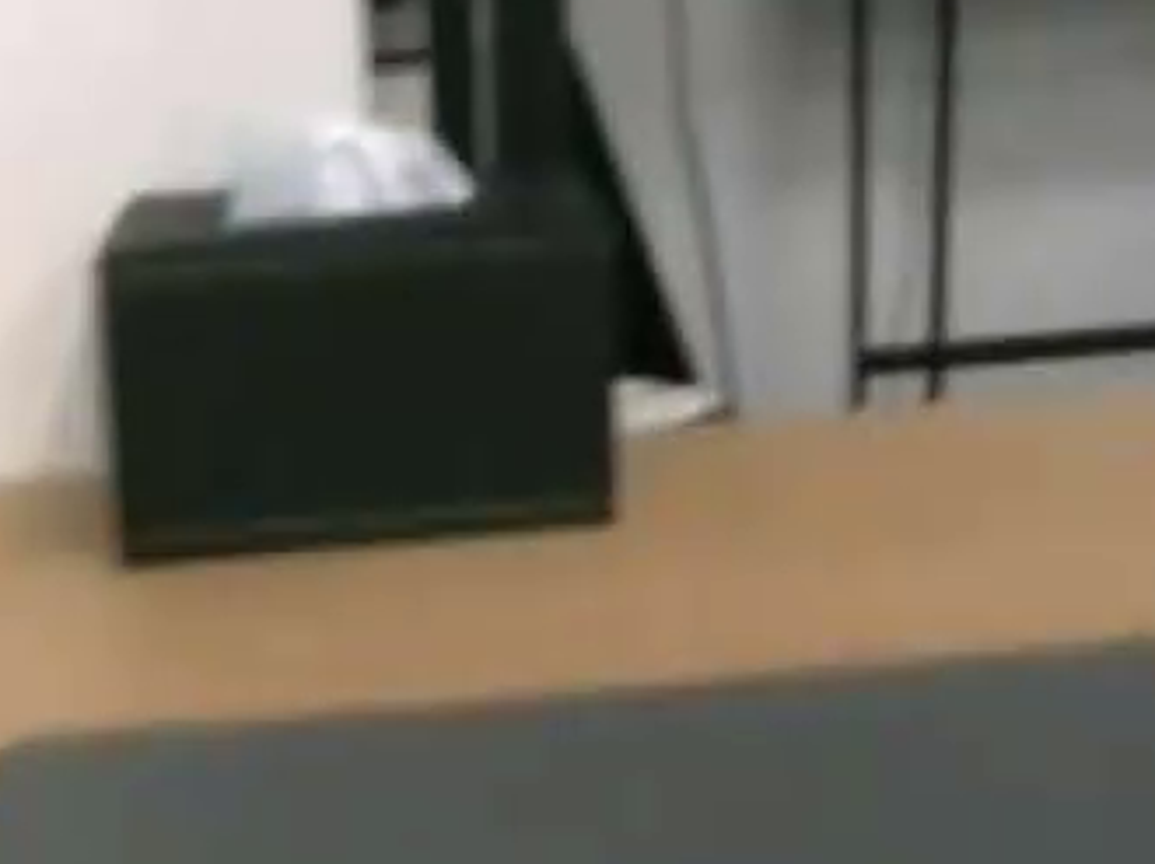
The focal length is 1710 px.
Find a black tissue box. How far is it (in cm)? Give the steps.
Pixel: (379, 379)
Edge pixels: (110, 382), (612, 340)
Size in the image = √((612 − 110)² + (382 − 340)²) = 504 px
True size ≈ 19.6 cm
Distance = focal length × true size / size in the image = 1710 × 19.6 / 504 = 66.5 cm
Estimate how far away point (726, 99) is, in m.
3.072
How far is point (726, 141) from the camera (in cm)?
308.5
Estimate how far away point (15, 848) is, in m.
0.492
